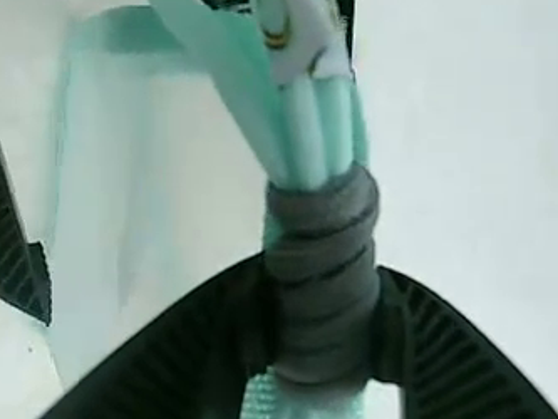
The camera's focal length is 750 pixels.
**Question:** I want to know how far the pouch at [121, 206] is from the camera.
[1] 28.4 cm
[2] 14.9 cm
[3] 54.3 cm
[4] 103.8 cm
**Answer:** 1

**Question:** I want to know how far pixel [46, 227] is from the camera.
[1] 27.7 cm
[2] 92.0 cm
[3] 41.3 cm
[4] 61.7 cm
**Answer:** 1

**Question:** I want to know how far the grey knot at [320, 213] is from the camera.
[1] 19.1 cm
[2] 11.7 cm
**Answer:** 2

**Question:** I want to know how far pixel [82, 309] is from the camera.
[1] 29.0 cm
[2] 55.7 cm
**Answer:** 1

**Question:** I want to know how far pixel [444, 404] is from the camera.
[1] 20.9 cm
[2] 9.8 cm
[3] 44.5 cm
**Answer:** 2

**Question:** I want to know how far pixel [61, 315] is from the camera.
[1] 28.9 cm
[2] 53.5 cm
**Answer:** 1

